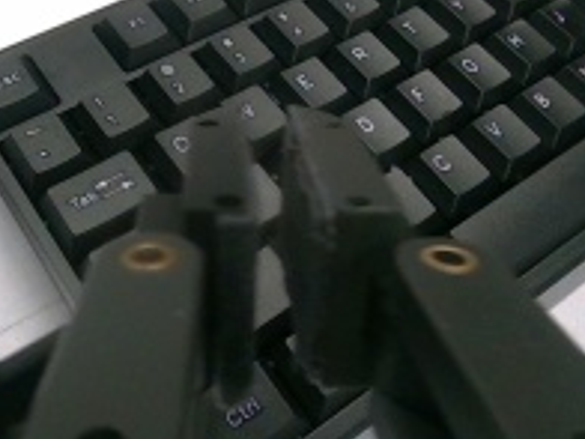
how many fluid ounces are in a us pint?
there are 16 us fluid ounces in a us pint.

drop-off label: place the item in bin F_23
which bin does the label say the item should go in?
bin F_23

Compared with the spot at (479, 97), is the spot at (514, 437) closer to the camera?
yes

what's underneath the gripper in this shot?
a black keyboard

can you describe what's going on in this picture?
a dark two-jawed gripper is held over a black computer keyboard with light lettering on its keys. the keyboard sits at an angle on a pale surface, and the gripper has a brass-colored ring on each side.

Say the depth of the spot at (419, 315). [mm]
65

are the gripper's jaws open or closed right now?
they're slightly open, with a narrow gap between them.

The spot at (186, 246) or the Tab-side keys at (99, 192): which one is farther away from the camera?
Tab-side keys at (99, 192)

